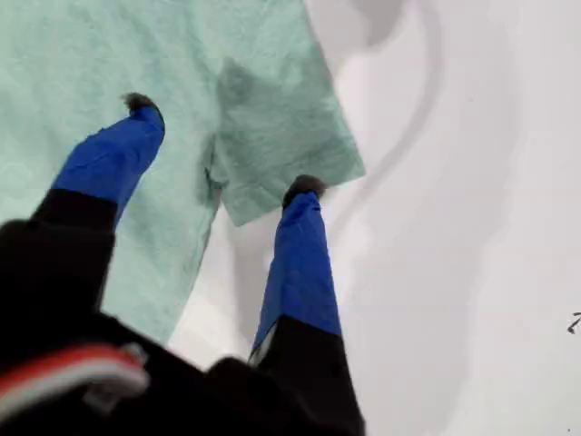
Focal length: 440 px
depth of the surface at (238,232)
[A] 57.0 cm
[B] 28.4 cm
B

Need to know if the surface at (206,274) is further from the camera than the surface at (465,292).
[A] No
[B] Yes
B

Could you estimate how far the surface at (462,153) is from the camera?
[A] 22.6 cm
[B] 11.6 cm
A

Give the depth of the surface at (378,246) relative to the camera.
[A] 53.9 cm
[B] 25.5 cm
B

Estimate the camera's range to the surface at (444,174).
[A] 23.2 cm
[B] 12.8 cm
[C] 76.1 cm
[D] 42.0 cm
A

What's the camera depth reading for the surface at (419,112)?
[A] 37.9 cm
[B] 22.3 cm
B

